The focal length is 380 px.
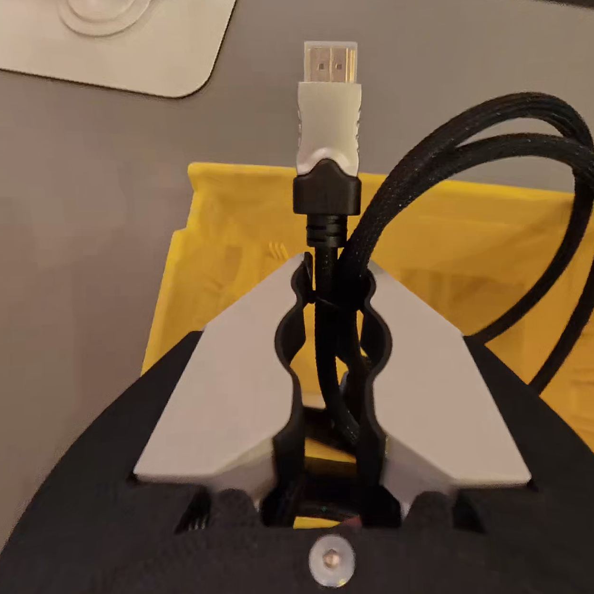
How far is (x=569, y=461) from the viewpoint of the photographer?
0.062 m

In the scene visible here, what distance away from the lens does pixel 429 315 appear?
9.8 centimetres

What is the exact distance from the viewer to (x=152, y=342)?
17.5cm

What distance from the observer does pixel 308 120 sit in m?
0.112

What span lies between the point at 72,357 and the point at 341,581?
11.60 inches

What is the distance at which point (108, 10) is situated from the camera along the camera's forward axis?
341 mm

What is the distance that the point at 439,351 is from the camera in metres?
0.087

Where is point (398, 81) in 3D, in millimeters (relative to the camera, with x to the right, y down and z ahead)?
(83, -170, 296)

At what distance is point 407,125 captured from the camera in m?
0.288

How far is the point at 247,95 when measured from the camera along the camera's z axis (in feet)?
1.036

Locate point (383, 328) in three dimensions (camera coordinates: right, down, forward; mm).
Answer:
(23, 8, 95)

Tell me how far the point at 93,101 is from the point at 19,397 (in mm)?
240

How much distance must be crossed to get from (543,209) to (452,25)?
0.741 feet

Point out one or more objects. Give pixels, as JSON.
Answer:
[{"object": "black braided HDMI cable", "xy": [487, 156]}, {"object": "yellow bin", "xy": [567, 285]}]
